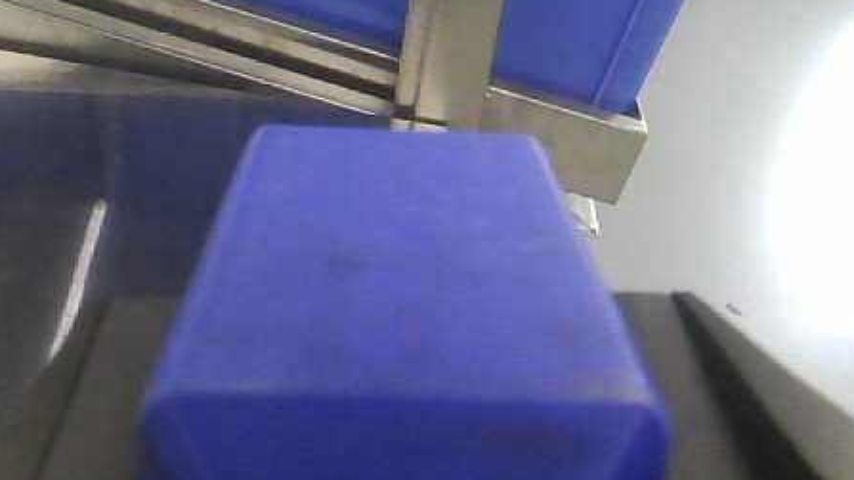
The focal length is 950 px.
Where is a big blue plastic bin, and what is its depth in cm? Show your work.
Position in the image: (400, 392)
Edges: (161, 360), (639, 360)
Size in the image = 639 - 161 = 478 px
Physical size: about 3.7 cm
Distance from the camera = focal length * physical size / size in the image = 950 * 3.7 / 478 = 7.4 cm
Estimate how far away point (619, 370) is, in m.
0.07
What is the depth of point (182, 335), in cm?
7.7
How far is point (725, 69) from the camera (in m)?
2.67
